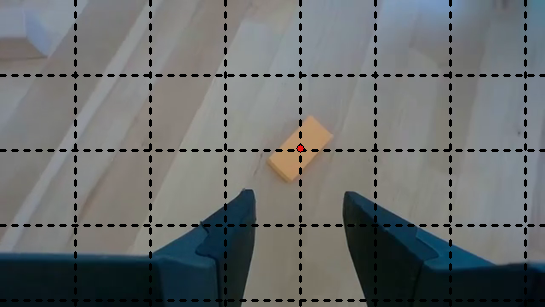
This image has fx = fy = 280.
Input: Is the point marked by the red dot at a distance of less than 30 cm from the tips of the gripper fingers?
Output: yes
